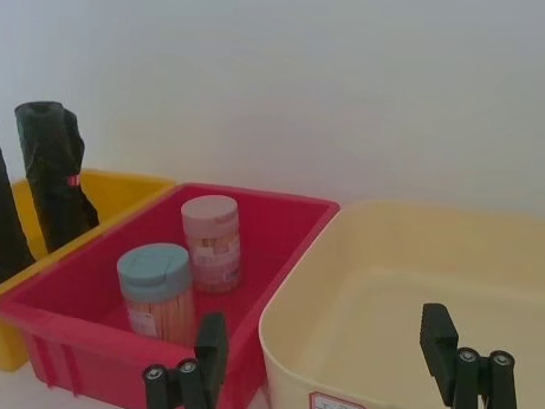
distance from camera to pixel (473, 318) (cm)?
39.0
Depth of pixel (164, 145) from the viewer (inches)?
23.3
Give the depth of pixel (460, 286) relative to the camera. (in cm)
42.8
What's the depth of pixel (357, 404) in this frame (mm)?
215
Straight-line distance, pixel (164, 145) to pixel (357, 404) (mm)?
446
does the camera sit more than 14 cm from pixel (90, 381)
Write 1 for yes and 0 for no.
1
